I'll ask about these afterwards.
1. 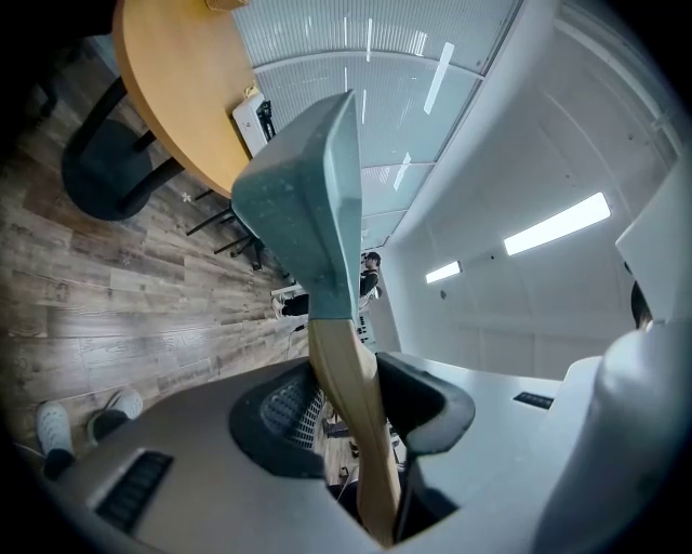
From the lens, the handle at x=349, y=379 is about 0.07 m away.
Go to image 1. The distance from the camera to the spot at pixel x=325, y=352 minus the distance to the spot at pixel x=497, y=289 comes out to -2.16 m.
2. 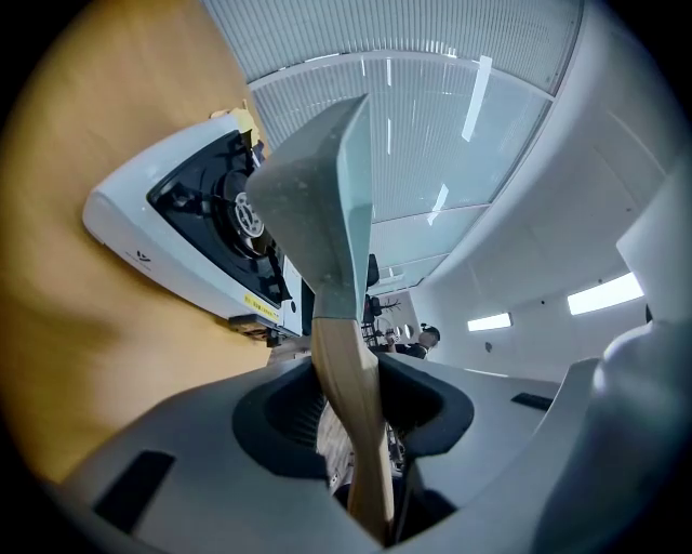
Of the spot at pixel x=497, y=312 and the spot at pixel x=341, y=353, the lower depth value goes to the spot at pixel x=341, y=353.
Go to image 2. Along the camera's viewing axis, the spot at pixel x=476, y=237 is 1.74 m out.
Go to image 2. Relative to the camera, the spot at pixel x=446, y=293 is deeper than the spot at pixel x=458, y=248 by 1.21 m.
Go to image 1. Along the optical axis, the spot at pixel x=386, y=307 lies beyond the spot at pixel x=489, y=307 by 1.84 m.
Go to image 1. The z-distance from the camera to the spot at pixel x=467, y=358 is 3.04 m.
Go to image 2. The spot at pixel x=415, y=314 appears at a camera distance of 3.71 m.
